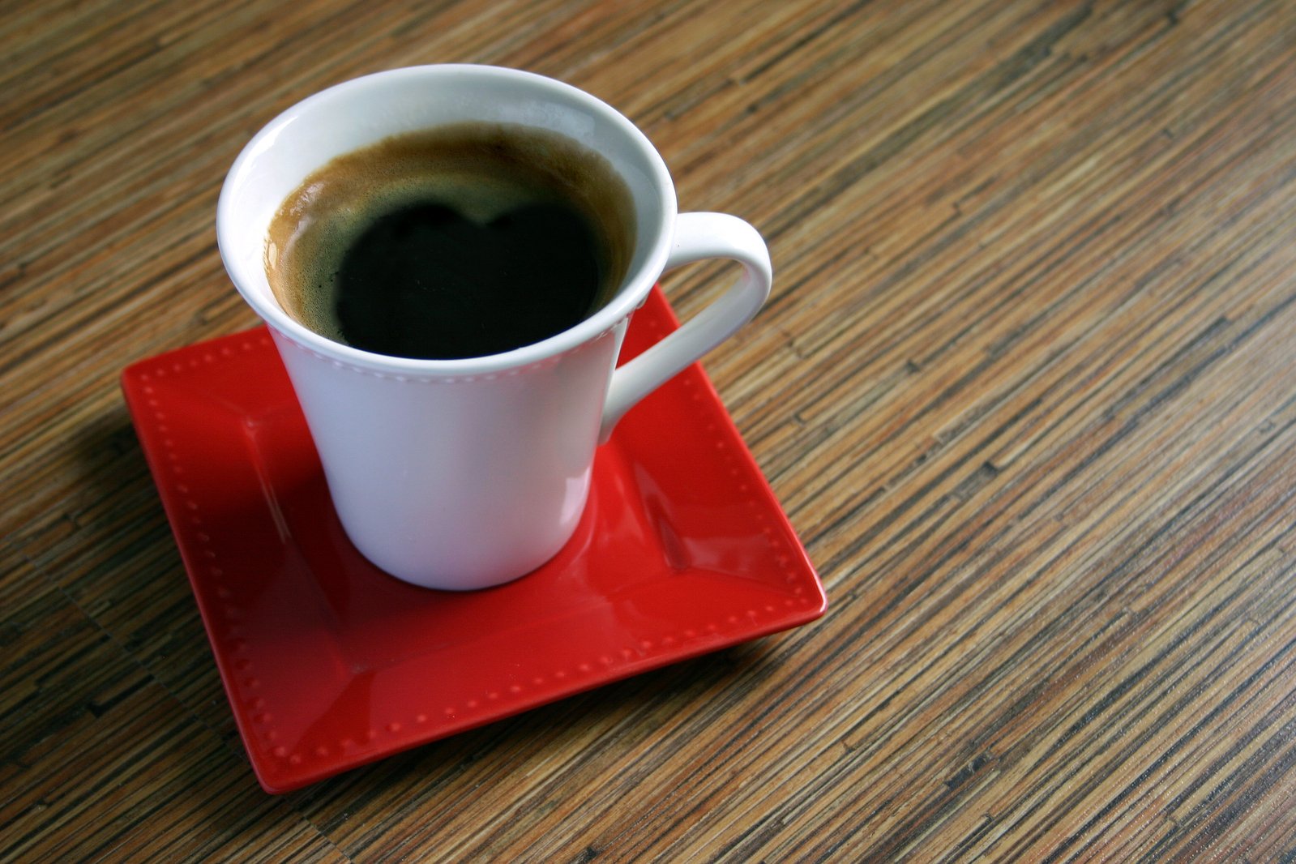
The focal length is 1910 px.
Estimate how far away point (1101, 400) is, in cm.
44.7
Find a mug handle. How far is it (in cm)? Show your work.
Position in the image: (705, 322)
Edge pixels: (601, 443), (750, 225)
Apparent size = √((750 - 601)² + (443 - 225)²) = 264 px
Actual size ≈ 5.2 cm
Distance = focal length × actual size / apparent size = 1910 × 5.2 / 264 = 37.6 cm
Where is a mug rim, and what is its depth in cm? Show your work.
Position in the image: (481, 363)
Edge pixels: (216, 238), (672, 235)
Apparent size = √((672 - 216)² + (238 - 235)²) = 456 px
Actual size ≈ 8.2 cm
Distance = focal length × actual size / apparent size = 1910 × 8.2 / 456 = 34.3 cm
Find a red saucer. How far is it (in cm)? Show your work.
Position in the image: (433, 647)
Edge pixels: (184, 564), (817, 579)
Apparent size = √((817 - 184)² + (579 - 564)²) = 633 px
Actual size ≈ 13.1 cm
Distance = focal length × actual size / apparent size = 1910 × 13.1 / 633 = 39.5 cm
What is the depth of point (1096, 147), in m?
0.499
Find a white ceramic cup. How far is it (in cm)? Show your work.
Position in the image: (497, 411)
Edge pixels: (465, 65), (485, 586)
Apparent size = √((485 - 465)² + (586 - 65)²) = 521 px
Actual size ≈ 10.1 cm
Distance = focal length × actual size / apparent size = 1910 × 10.1 / 521 = 37.0 cm
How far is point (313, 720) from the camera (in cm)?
37.1
